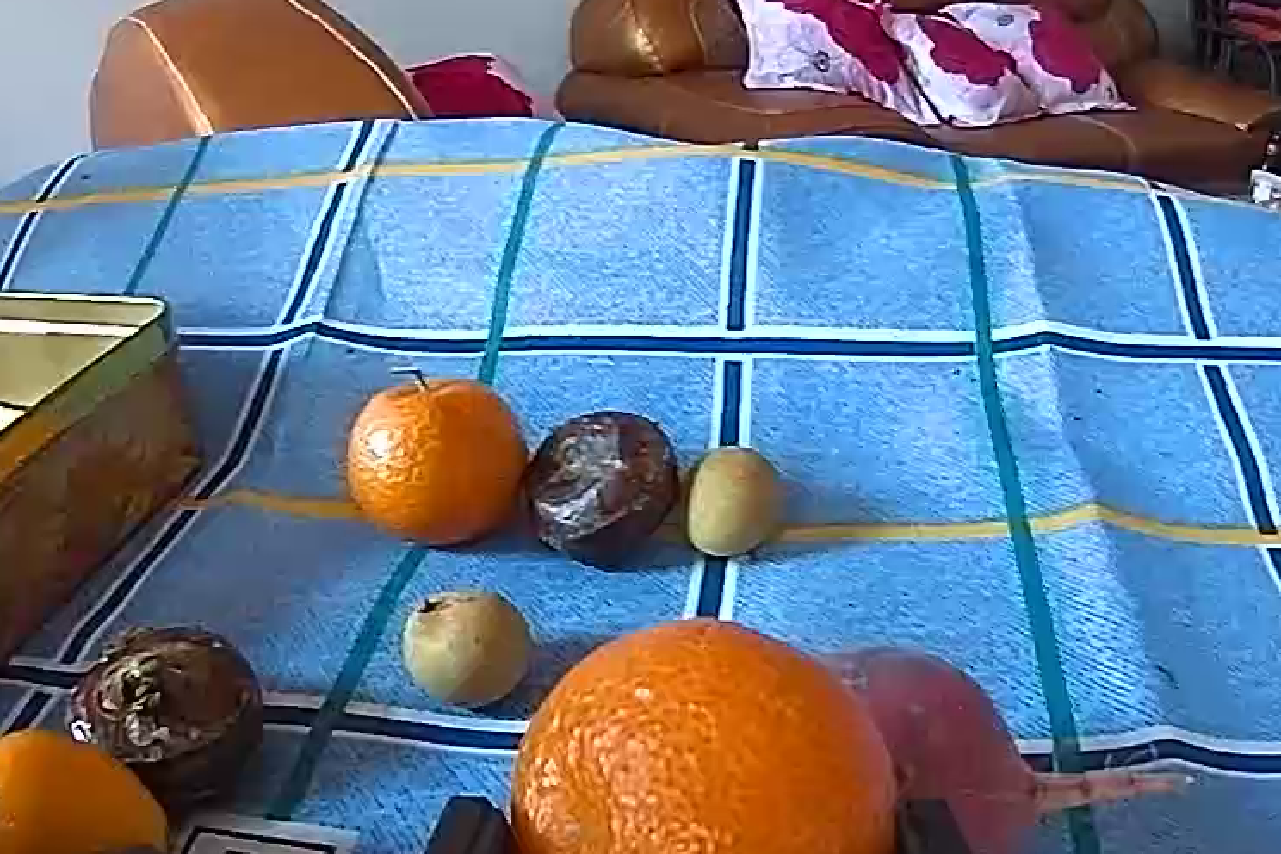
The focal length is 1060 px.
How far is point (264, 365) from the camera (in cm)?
33.5
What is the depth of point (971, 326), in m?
0.323
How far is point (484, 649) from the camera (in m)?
0.213
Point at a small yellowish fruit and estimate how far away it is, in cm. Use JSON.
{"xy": [462, 644], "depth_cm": 21.2}
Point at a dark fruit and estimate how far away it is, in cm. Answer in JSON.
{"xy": [605, 474], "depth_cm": 25.7}
